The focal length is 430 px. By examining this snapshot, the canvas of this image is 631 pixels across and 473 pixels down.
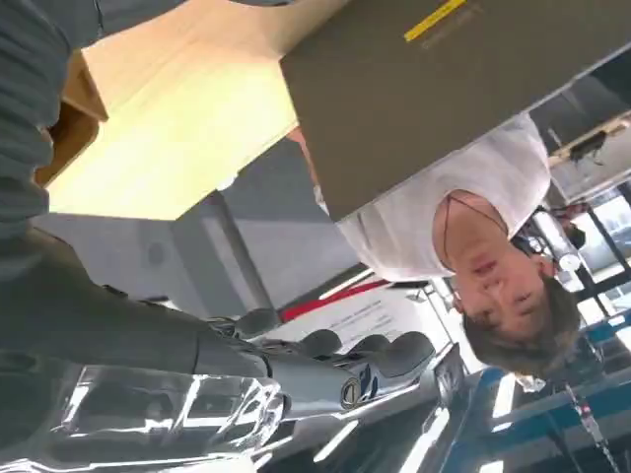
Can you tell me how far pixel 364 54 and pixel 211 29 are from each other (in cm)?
16.0

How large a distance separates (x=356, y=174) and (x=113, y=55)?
25.6 cm

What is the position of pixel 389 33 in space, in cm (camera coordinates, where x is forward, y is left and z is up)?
(43.9, -7.7, 21.1)

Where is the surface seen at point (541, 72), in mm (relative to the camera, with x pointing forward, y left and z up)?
(328, -179, 130)

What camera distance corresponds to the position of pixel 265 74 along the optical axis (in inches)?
21.77

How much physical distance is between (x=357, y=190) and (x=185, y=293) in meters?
1.475

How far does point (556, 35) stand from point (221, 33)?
318 mm

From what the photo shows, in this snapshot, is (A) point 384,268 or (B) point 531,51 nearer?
(B) point 531,51

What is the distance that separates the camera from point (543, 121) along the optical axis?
254.0cm

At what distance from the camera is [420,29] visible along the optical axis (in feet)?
1.365

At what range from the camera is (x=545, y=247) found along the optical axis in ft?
6.409

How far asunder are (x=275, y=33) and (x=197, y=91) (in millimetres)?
116

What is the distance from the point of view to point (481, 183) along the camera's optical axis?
854 mm

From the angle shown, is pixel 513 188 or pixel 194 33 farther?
pixel 513 188

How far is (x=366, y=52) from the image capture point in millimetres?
453

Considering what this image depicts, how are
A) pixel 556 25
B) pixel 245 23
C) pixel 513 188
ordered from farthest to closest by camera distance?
1. pixel 513 188
2. pixel 245 23
3. pixel 556 25

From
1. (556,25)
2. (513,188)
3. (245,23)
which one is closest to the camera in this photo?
(556,25)

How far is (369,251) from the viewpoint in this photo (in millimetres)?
898

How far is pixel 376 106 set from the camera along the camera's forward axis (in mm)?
423

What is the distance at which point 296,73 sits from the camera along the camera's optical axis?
514mm

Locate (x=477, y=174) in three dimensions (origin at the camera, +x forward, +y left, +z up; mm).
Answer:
(857, -331, 126)

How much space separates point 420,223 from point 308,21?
0.491 metres

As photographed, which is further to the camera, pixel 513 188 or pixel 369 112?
pixel 513 188
